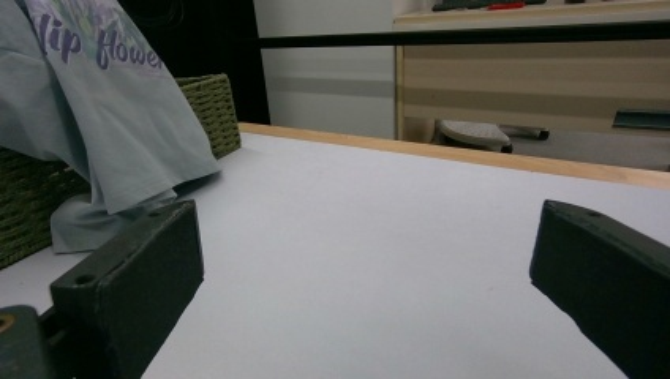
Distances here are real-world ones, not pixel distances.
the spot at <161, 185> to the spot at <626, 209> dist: 19.1 inches.
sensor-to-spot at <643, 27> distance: 31.7 inches.
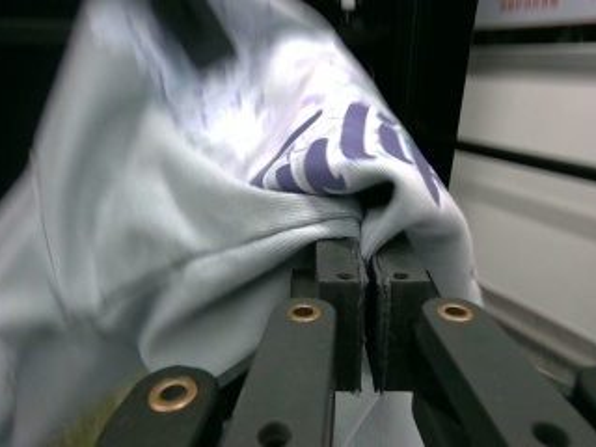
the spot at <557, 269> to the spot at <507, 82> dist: 26.1 inches.
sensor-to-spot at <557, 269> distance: 53.0 inches.
